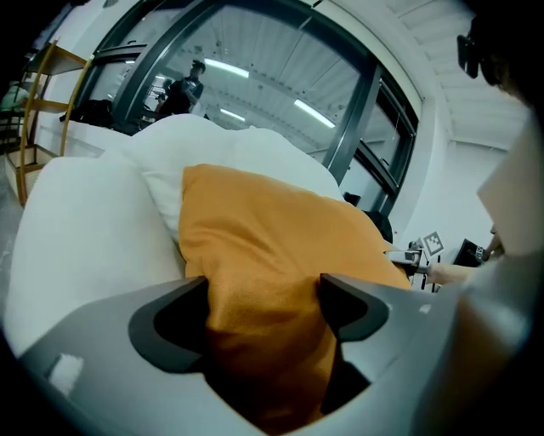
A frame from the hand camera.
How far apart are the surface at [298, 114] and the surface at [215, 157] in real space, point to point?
Approx. 459.6 centimeters.
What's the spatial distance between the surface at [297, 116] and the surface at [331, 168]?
Approx. 396.0 centimeters.
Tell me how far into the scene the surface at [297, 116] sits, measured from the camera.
Approx. 357.4 centimeters.
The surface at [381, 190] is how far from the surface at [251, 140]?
Approx. 168.6 centimeters.
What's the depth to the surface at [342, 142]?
Approx. 84.3 centimeters.
